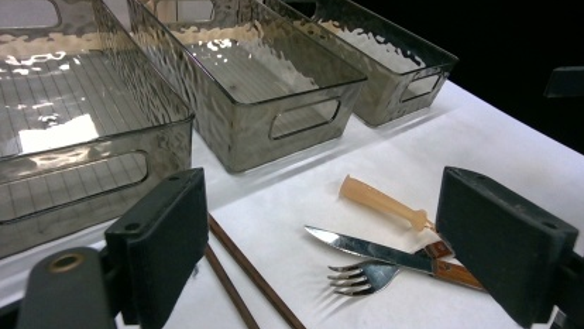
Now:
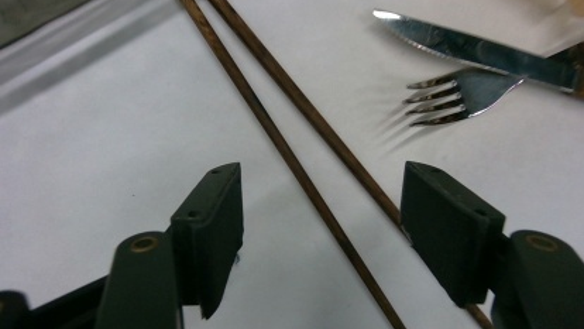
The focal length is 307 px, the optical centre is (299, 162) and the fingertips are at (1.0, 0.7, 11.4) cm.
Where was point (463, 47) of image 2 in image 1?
[360, 247]
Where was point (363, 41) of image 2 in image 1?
[299, 244]
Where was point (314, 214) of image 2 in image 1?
out of view
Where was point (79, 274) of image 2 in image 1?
out of view
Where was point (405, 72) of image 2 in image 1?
[328, 263]
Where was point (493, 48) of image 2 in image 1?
[379, 248]
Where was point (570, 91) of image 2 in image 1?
[431, 273]
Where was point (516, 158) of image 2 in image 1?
[415, 322]
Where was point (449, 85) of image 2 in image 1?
[358, 271]
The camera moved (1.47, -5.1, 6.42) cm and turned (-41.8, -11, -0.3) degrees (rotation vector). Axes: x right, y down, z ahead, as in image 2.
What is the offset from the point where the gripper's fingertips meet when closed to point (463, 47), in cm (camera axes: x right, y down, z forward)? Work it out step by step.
In image 1: (360, 247)
Lens distortion: small
Corrected for the turn = (360, 247) rotated by (41.8, 11, 0.3) degrees = (435, 8)
Shift in y = 8 − 47 = -39 px
Pixels from centre = 8 − 162 = -154 px
Depth = (focal length × move down − pixels from centre × move ahead) ÷ shift = (307 × (-5.1) − (-154) × 6.42) ÷ (-39) = (-1565.7 − (-988.68)) ÷ (-39) = -577.02 ÷ (-39) = 14.8 cm
Right of the camera ≈ 8.0 cm
Down from the camera ≈ -5.7 cm
From the fingertips = (right, down, depth) − fingertips = (8.0, -5.7, 14.8) − (1.0, 0.7, 11.4) = (7.0, -6.4, 3.4) cm
Between the fingers? no
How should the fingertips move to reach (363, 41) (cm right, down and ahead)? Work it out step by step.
In image 1: (299, 244)
Lens distortion: small
Corrected for the turn = (299, 244) rotated by (41.8, 11, 0.3) degrees = (364, 5)
Shift in y = 5 − 41 = -36 px
Pixels from centre = 5 − 162 = -157 px
Depth = (focal length × move down − pixels from centre × move ahead) ÷ shift = (307 × (-5.1) − (-157) × 6.42) ÷ (-36) = (-1565.7 − (-1007.94)) ÷ (-36) = -557.76 ÷ (-36) = 15.5 cm
Right of the camera = (x − centre x) × depth ÷ focal length = (363 − 299) × 15.5 ÷ 307 = 3.2 cm
Down from the camera = (y − centre y) × depth ÷ focal length = (41 − 162) × 15.5 ÷ 307 = -6.1 cm
From the fingertips = (right, down, depth) − fingertips = (3.2, -6.1, 15.5) − (1.0, 0.7, 11.4) = (2.2, -6.8, 4.1) cm
Between the fingers? no
